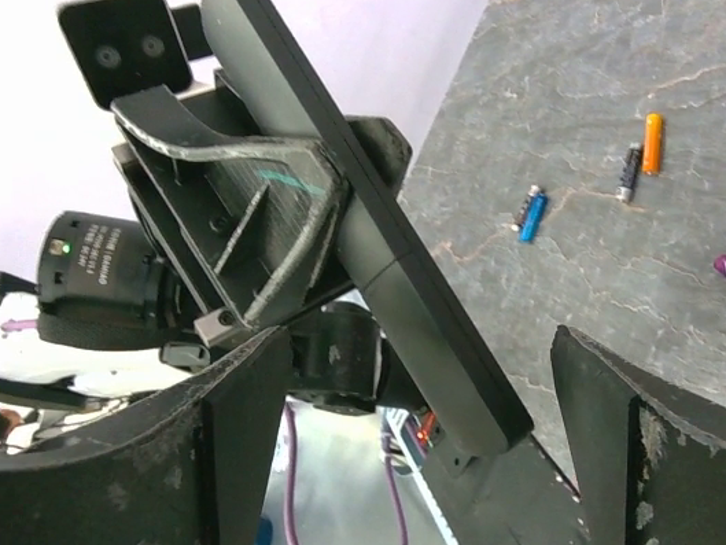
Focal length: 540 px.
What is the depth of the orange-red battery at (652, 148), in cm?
39.2
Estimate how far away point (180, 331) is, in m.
0.304
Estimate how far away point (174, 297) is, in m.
0.276
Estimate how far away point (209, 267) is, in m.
0.186
